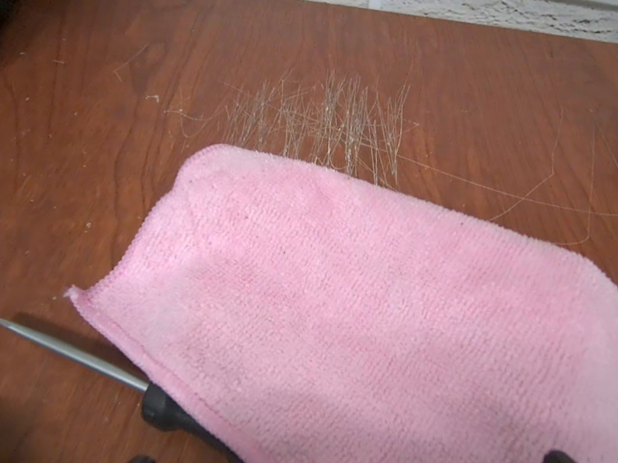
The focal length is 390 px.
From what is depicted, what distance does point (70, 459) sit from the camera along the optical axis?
139 mm

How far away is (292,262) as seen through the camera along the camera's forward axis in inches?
6.13

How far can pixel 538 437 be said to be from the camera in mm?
112

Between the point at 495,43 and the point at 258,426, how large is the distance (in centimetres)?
35.8

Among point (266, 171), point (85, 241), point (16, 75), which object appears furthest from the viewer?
point (16, 75)

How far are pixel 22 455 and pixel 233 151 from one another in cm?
12.7

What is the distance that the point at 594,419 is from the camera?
113mm

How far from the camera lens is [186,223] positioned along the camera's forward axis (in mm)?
164

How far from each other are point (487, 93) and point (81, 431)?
31.0cm

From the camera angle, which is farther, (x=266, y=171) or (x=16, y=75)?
(x=16, y=75)

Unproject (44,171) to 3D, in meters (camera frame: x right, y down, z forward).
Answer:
(-0.132, -0.027, 0.221)

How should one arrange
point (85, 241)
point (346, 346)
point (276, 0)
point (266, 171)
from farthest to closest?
point (276, 0) > point (85, 241) > point (266, 171) > point (346, 346)

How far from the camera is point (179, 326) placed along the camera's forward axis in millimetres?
144

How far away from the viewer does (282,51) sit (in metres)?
0.308

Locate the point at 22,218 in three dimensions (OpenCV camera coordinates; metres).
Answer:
(-0.131, -0.005, 0.201)

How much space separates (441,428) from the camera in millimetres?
117

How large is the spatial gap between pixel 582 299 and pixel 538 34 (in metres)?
0.318

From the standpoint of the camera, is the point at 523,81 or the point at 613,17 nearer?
the point at 523,81

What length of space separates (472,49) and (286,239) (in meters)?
0.273

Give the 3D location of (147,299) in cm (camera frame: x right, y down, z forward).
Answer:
(-5.9, 2.4, 15.3)

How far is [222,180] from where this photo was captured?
0.547ft

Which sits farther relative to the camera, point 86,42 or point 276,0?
point 276,0

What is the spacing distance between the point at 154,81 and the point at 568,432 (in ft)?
0.928
